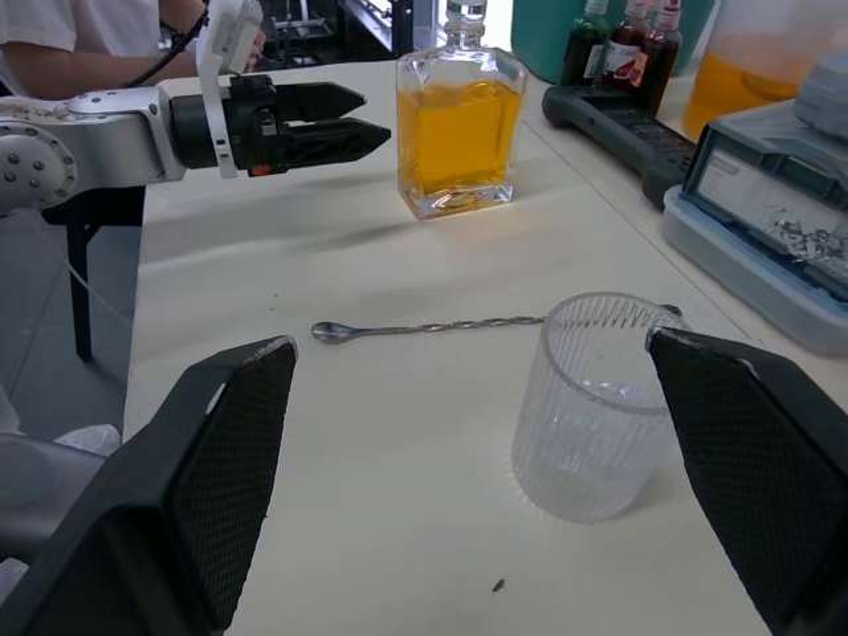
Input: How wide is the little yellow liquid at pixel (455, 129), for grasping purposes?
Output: roughly 8.9cm
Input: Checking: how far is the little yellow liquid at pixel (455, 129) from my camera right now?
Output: Looks like 39.4cm.
